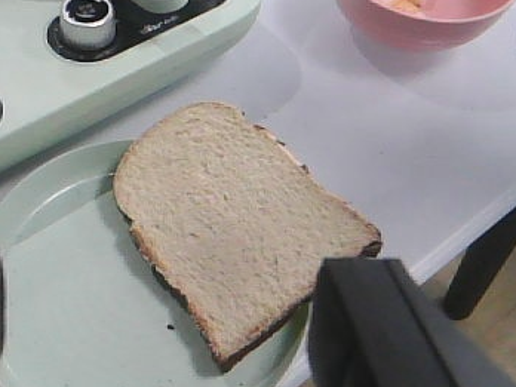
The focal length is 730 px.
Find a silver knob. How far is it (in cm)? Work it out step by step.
Position in the image: (86, 17)
Edges: (60, 21), (114, 21)
Span in pixels = 114 - 60 = 54 px
True span ≈ 3.3 cm
Distance from the camera = focal length × true span / span in pixels = 730 × 3.3 / 54 = 44.6 cm
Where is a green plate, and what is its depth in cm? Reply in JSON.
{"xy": [107, 362], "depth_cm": 37.9}
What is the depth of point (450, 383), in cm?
8.2
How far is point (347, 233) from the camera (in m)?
0.387
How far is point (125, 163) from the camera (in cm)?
43.0
